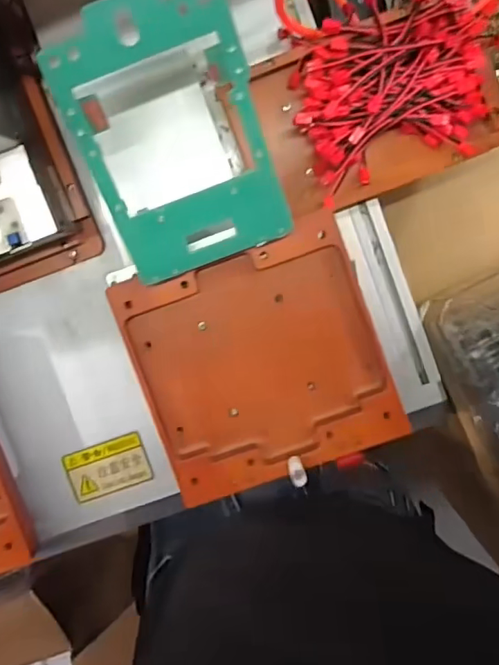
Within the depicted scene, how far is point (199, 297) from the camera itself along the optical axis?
1.446 ft

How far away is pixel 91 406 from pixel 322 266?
270 millimetres

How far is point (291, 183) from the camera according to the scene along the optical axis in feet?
1.513

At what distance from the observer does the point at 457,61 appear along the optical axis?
0.410 meters

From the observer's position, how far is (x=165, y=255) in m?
0.409

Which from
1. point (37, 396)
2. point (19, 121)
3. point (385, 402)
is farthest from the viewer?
point (37, 396)

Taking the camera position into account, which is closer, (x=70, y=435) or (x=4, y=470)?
(x=4, y=470)

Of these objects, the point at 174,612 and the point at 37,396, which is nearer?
the point at 174,612

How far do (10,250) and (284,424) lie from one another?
0.896 ft

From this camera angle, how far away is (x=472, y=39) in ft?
1.327

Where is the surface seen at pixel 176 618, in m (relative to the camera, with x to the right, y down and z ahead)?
(-0.060, 0.223, 0.453)

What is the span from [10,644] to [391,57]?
1.371 meters

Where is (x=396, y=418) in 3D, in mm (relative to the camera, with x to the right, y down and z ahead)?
(119, 66, 450)

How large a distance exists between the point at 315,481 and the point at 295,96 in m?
0.417

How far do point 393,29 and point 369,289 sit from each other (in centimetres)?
22.9

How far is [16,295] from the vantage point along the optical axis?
50.0 centimetres

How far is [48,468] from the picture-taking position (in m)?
0.529

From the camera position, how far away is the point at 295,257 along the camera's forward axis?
0.433 metres

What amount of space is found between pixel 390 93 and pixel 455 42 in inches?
2.59

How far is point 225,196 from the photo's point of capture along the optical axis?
0.385 metres

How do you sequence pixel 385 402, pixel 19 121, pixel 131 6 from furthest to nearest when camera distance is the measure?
1. pixel 385 402
2. pixel 19 121
3. pixel 131 6

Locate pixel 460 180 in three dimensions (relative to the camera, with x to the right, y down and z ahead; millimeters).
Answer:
(247, -181, 604)

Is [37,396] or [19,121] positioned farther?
[37,396]
